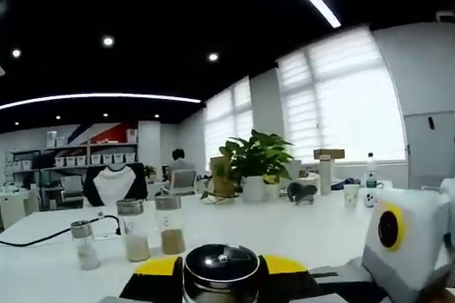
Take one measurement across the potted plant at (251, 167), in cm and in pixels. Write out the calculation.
True size ≈ 30.3 cm
Opposite edges: (230, 176), (287, 153)
Apparent size = sqrt((287 - 230)^2 + (176 - 153)^2) = 61 px
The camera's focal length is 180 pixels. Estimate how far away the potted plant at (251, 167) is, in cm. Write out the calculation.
Depth = focal length * true size / apparent size = 180 * 30.3 / 61 = 89.4 cm
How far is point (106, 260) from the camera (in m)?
0.293
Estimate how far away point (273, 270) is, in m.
0.083
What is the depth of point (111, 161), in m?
4.211
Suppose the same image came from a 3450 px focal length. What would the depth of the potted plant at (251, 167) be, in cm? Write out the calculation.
Depth = focal length * true size / apparent size = 3450 * 30.3 / 61 = 1713.7 cm
